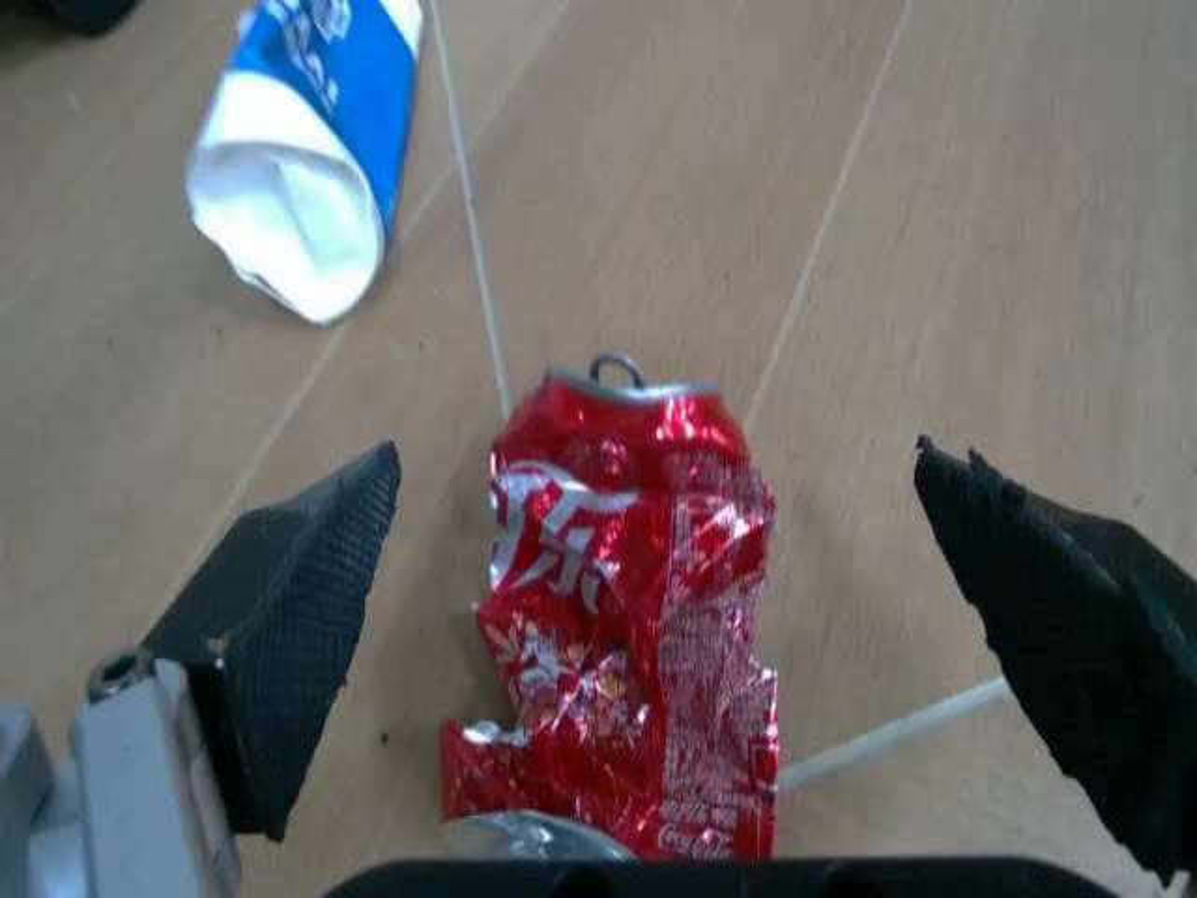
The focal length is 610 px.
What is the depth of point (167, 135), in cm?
28.2
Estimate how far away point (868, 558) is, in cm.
17.9
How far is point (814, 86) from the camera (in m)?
0.25
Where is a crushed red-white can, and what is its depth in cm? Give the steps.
Position in the image: (625, 638)
Edges: (474, 607), (754, 607)
Size in the image = 754 - 474 = 280 px
Actual size ≈ 7.8 cm
Depth = focal length * actual size / size in the image = 610 * 7.8 / 280 = 17.0 cm
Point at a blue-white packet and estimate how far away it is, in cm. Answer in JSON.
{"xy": [309, 131], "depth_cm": 19.9}
